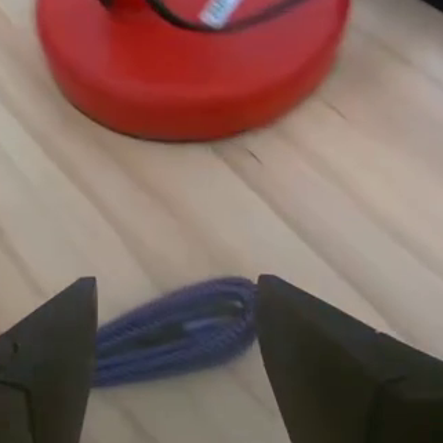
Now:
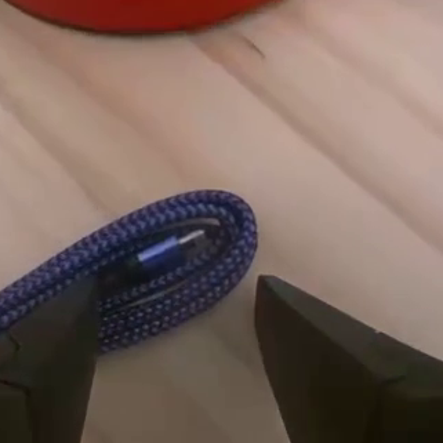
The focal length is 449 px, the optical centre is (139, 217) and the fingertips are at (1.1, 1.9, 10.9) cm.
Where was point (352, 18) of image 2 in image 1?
[325, 139]
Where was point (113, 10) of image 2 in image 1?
[156, 127]
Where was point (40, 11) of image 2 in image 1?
[103, 121]
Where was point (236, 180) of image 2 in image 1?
[243, 255]
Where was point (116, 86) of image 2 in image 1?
[157, 179]
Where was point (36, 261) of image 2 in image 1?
[108, 315]
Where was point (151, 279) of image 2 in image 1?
[188, 336]
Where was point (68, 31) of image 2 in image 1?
[122, 136]
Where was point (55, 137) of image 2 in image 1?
[114, 213]
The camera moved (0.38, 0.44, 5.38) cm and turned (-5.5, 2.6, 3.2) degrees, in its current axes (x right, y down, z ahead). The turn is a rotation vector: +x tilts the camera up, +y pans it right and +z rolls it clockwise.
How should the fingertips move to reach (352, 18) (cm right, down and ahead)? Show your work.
Same point in image 1: (325, 139)
Lens distortion: small
Corrected for the turn = (325, 139) rotated by (5.5, -2.6, -3.2) degrees = (300, 86)
Shift in y = 86 − 18 = 68 px
Pixels from centre = 86 − 217 = -131 px
Depth = (focal length × move down − pixels from centre × move ahead) ÷ shift = (449 × 0.44 − (-131) × 5.38) ÷ 68 = (197.56 − (-704.78)) ÷ 68 = 902.34 ÷ 68 = 13.3 cm
Right of the camera = (x − centre x) × depth ÷ focal length = (352 − 139) × 13.3 ÷ 449 = 6.3 cm
Down from the camera = (y − centre y) × depth ÷ focal length = (18 − 217) × 13.3 ÷ 449 = -5.9 cm
Offset = (right, down, depth) − fingertips = (6.3, -5.9, 13.3) − (1.1, 1.9, 10.9) = (5.2, -7.8, 2.4) cm
Is that point where the fingertips would close? no
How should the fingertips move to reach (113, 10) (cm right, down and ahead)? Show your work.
Same point in image 1: (156, 127)
Lens distortion: small
Corrected for the turn = (156, 127) rotated by (5.5, -2.6, -3.2) degrees = (129, 81)
Shift in y = 81 − 10 = 71 px
Pixels from centre = 81 − 217 = -136 px
Depth = (focal length × move down − pixels from centre × move ahead) ÷ shift = (449 × 0.44 − (-136) × 5.38) ÷ 71 = (197.56 − (-731.68)) ÷ 71 = 929.24 ÷ 71 = 13.1 cm
Right of the camera = (x − centre x) × depth ÷ focal length = (113 − 139) × 13.1 ÷ 449 = -0.8 cm
Down from the camera = (y − centre y) × depth ÷ focal length = (10 − 217) × 13.1 ÷ 449 = -6.0 cm
Offset = (right, down, depth) − fingertips = (-0.8, -6.0, 13.1) − (1.1, 1.9, 10.9) = (-1.9, -7.9, 2.2) cm
Is that point where the fingertips would close? no
